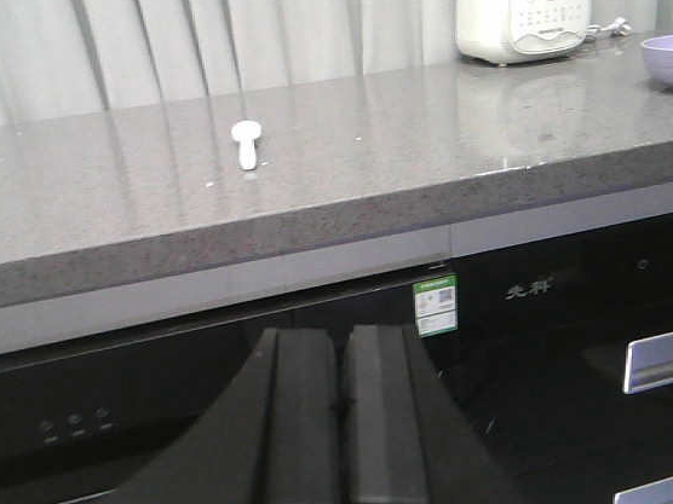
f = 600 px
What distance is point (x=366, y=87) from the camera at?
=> 1016 millimetres
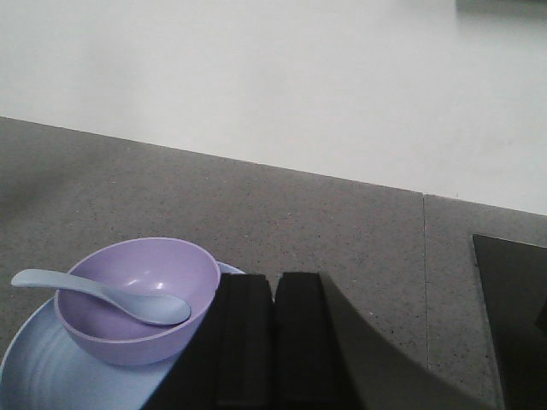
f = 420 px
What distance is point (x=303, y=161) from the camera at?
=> 706 millimetres
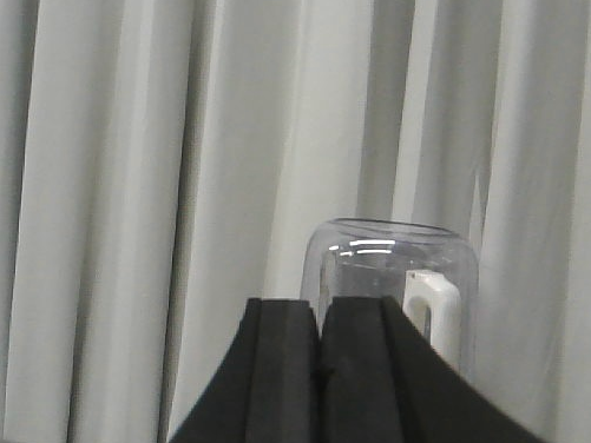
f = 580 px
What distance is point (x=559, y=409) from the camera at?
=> 733 millimetres
